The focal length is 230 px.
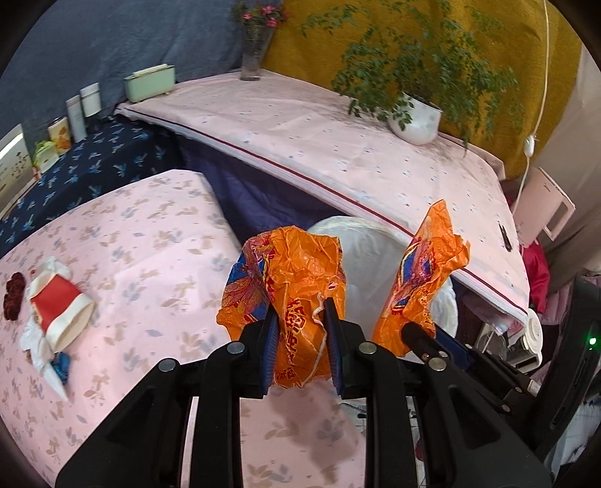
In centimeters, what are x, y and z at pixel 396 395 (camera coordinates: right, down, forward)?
(2.8, 4.5, 5.3)

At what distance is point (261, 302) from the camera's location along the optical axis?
0.12m

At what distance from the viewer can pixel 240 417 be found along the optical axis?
170 millimetres

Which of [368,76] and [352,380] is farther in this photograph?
[368,76]

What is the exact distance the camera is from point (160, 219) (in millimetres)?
304

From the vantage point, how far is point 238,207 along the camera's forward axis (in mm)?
769

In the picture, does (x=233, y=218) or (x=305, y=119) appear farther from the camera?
(x=233, y=218)

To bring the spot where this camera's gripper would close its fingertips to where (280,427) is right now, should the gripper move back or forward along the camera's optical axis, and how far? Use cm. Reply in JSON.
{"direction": "forward", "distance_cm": 3.9}

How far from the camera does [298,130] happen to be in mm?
491

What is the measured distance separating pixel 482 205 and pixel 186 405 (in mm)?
660

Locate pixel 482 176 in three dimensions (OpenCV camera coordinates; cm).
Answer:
(61.1, -22.5, 57.9)

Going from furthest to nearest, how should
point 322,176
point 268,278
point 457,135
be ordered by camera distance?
1. point 457,135
2. point 322,176
3. point 268,278

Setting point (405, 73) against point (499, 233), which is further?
point (405, 73)

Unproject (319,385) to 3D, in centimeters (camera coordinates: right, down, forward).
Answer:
(1.9, 14.4, 20.2)

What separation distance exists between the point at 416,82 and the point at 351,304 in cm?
68.6

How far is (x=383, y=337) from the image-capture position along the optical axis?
161 millimetres

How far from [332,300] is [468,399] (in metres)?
0.08

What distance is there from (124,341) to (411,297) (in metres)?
0.30

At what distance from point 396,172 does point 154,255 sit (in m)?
0.46

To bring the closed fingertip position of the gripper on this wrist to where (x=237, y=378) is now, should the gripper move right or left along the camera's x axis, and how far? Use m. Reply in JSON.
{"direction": "left", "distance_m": 0.021}

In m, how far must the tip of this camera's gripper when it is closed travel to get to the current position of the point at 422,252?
0.12

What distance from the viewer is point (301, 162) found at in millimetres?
384

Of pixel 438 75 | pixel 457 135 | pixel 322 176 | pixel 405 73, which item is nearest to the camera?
pixel 322 176

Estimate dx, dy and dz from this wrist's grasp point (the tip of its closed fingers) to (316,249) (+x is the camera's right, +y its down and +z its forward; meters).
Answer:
(0.009, -0.031, 0.005)

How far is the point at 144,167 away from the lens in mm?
605

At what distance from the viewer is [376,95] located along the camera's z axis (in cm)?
51.5

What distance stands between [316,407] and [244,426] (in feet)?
0.24
